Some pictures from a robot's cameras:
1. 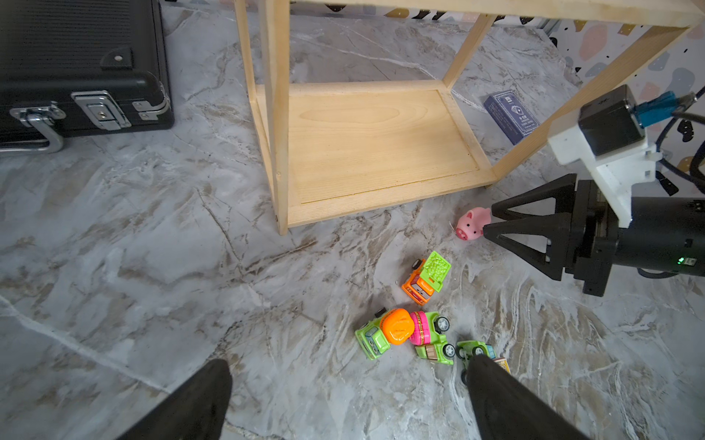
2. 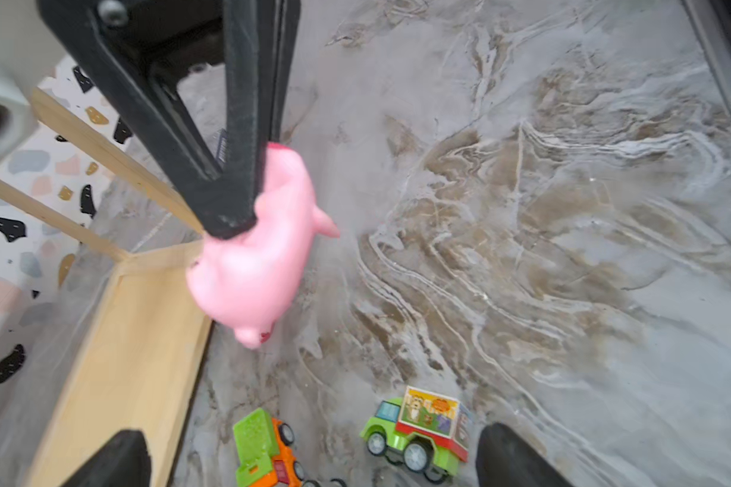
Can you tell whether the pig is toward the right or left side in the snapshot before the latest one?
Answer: Right
